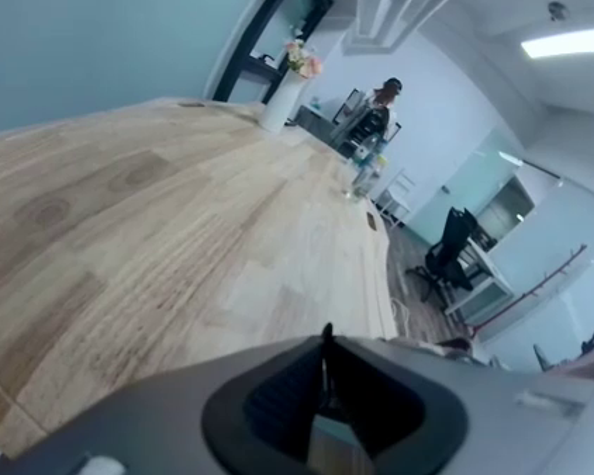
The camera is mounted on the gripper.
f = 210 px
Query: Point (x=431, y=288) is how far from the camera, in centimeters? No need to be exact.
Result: Close to 228 cm.
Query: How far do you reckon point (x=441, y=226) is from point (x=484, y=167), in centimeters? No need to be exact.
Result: About 134 cm, straight-line.
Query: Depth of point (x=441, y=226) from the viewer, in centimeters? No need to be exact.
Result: Its depth is about 346 cm.
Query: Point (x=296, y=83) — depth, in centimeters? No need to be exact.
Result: Roughly 68 cm.
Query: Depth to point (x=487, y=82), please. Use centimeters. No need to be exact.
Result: It's 205 cm away.
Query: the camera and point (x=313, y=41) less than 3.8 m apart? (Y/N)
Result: Y
